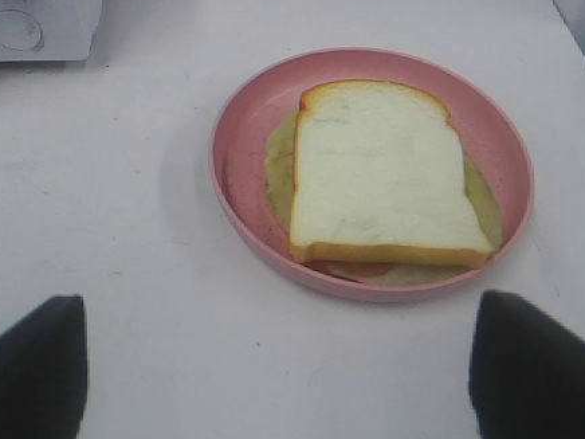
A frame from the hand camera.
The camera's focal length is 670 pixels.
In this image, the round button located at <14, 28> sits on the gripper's left.
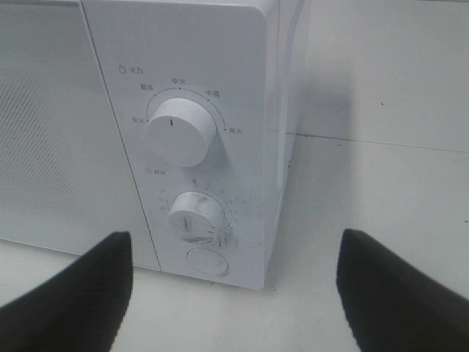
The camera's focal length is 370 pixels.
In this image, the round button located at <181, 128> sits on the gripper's left.
